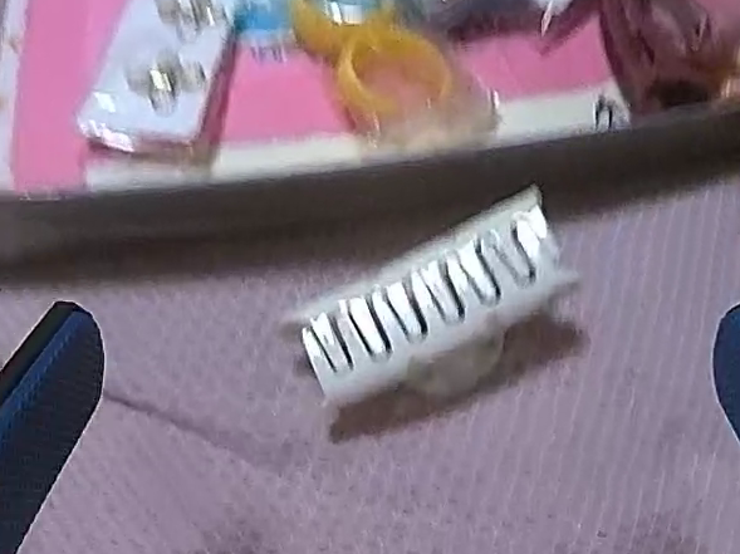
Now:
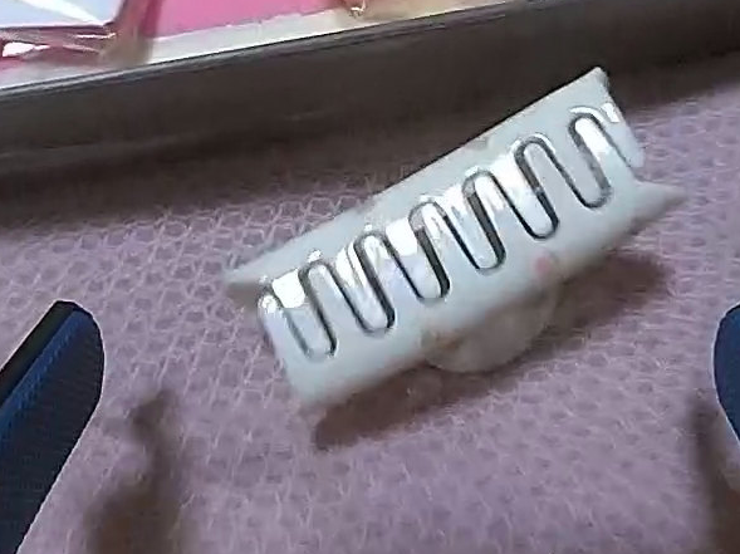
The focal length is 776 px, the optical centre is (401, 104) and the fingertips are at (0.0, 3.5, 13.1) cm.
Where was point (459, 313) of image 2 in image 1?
[434, 350]
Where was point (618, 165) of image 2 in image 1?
[542, 255]
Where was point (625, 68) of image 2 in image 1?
[560, 187]
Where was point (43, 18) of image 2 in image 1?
[140, 130]
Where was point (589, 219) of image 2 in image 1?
[521, 292]
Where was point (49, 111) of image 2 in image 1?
[151, 202]
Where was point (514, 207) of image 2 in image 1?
[471, 280]
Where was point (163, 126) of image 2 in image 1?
[229, 215]
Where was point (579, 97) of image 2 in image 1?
[519, 205]
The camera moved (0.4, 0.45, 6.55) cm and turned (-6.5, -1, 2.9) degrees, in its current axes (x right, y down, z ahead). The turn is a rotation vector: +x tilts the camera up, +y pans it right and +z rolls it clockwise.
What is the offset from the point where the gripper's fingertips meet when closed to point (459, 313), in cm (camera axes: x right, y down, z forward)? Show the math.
Match in image 1: (434, 350)
Lens distortion: too large to triangulate
Estimated depth ≈ 11.5 cm
Right of the camera = (x − centre x) × depth ÷ focal length = (459 − 401) × 11.5 ÷ 776 = 0.9 cm
Down from the camera = (y − centre y) × depth ÷ focal length = (313 − 104) × 11.5 ÷ 776 = 3.1 cm
Offset = (right, down, depth) − fingertips = (0.9, 3.1, 11.5) − (0.0, 3.5, 13.1) = (0.9, -0.4, -1.6) cm
Would the fingertips close on that exact spot? yes
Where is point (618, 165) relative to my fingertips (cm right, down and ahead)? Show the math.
Match in image 1: (542, 255)
Lens distortion: small
Corrected for the turn = (542, 255) rotated by (6.5, 1, -2.9) degrees = (559, 158)
Disparity in x = 559 − 618 = -59 px
Pixels from centre = 559 − 401 = 158 px
Depth = (focal length × move right − pixels from centre × move ahead) ÷ disparity = (776 × 0.4 − 158 × 6.55) ÷ (-59) = (310.4 − 1034.9) ÷ (-59) = -724.5 ÷ (-59) = 12.3 cm
Right of the camera = (x − centre x) × depth ÷ focal length = (618 − 401) × 12.3 ÷ 776 = 3.4 cm
Down from the camera = (y − centre y) × depth ÷ focal length = (165 − 104) × 12.3 ÷ 776 = 1.0 cm
Offset = (right, down, depth) − fingertips = (3.4, 1.0, 12.3) − (0.0, 3.5, 13.1) = (3.4, -2.5, -0.8) cm
Would the fingertips close on that exact spot? no
